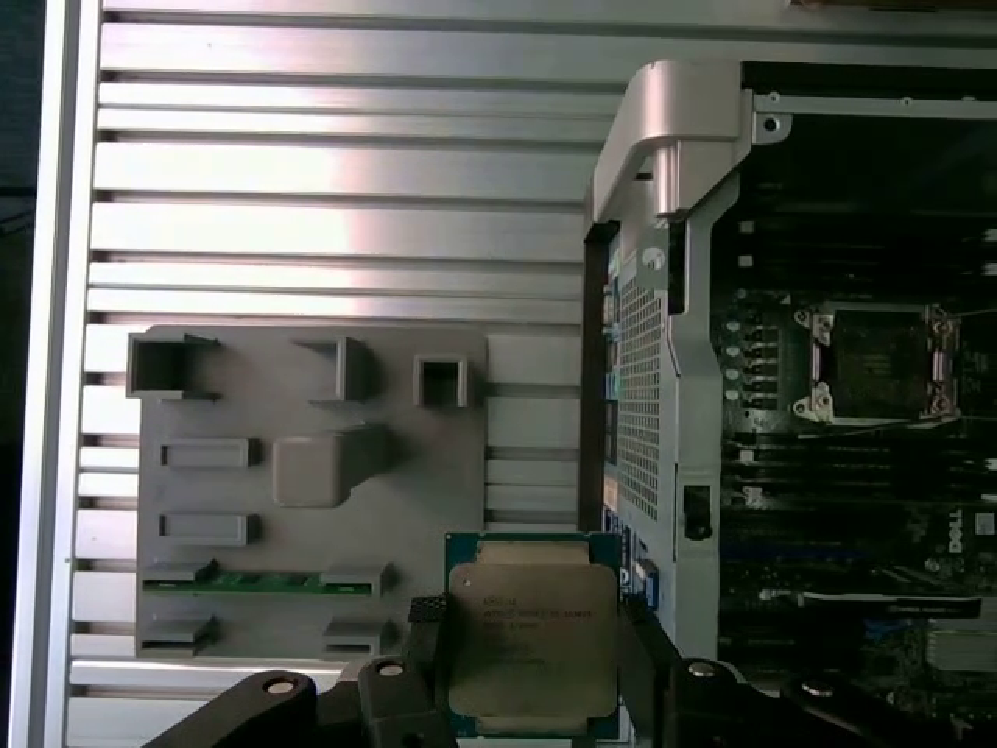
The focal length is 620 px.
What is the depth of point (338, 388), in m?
0.352
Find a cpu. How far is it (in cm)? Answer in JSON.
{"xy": [530, 645], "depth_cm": 15.3}
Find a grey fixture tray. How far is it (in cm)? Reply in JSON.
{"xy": [313, 485], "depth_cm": 24.9}
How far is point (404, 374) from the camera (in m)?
0.391
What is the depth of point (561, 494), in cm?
39.3
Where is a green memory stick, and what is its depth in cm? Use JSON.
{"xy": [236, 582], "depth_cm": 36.9}
